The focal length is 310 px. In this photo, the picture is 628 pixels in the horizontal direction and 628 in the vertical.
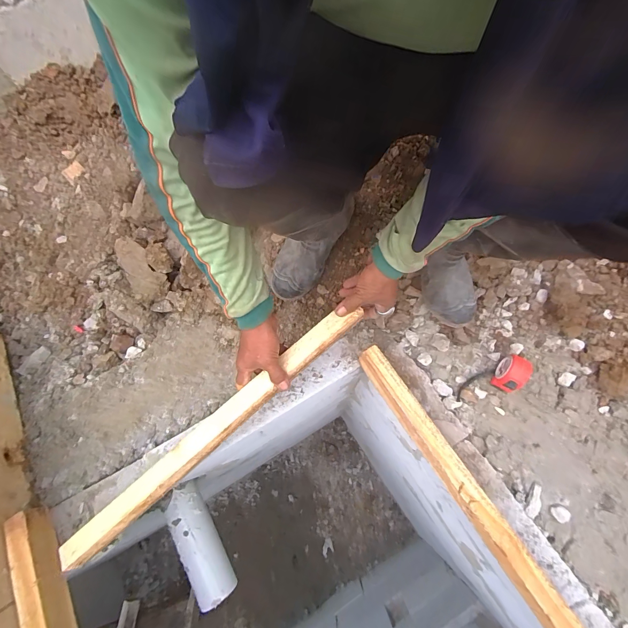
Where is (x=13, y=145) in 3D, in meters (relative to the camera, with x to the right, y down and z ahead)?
(-0.725, -0.405, 0.753)

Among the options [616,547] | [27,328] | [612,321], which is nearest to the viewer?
[616,547]

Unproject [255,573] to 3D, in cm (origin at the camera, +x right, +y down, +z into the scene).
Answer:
(-30.7, 137.5, 165.4)

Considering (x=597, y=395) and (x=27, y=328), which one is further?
(x=27, y=328)

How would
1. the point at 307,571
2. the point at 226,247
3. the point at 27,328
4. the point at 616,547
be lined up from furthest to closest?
the point at 307,571 > the point at 27,328 > the point at 616,547 > the point at 226,247

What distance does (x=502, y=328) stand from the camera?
25.35 inches

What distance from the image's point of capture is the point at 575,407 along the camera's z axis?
57.7 cm

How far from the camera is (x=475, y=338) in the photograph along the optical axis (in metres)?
0.640

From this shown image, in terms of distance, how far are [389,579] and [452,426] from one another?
1.445 metres

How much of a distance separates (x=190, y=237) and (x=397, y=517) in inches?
80.37

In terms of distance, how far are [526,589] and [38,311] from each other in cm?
104.9

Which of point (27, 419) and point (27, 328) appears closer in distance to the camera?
point (27, 419)

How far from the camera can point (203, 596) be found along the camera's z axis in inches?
25.94

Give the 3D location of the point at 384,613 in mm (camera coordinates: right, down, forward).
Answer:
(303, 1289, 1347)

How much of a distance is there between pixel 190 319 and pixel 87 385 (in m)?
0.255

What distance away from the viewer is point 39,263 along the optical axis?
0.725m

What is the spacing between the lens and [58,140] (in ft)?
2.477

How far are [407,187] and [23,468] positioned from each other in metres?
0.943

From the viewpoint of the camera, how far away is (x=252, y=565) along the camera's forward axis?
1.668 m

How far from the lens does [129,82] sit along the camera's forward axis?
0.889 feet

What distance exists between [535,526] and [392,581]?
1.354 m

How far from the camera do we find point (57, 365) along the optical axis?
0.679 meters

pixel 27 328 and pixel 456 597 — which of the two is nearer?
pixel 27 328
